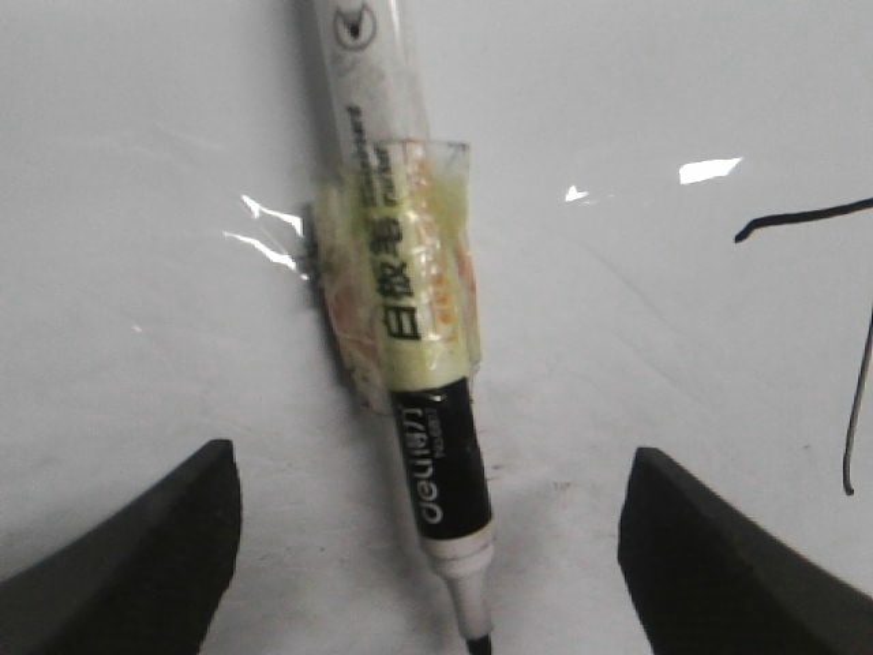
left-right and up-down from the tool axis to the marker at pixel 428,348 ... Left: 0.001 m and up: 0.022 m.
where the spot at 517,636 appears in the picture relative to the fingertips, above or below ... Below.
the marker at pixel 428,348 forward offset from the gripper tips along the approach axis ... 0.012 m.
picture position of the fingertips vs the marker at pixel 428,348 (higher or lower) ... Lower.
